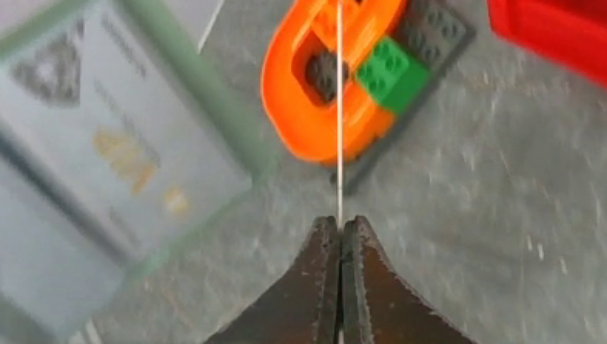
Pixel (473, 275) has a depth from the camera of 33.4 centimetres.
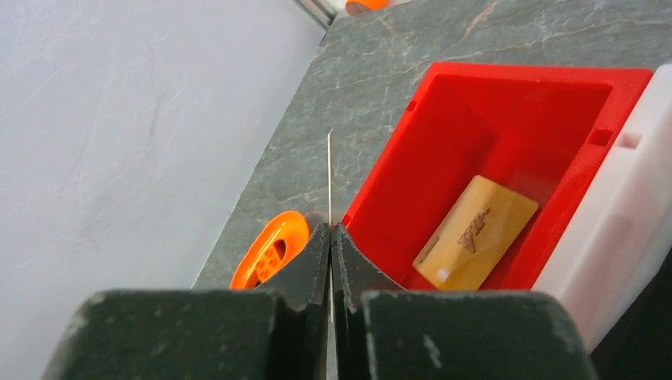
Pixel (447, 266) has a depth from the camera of 24.6 centimetres.
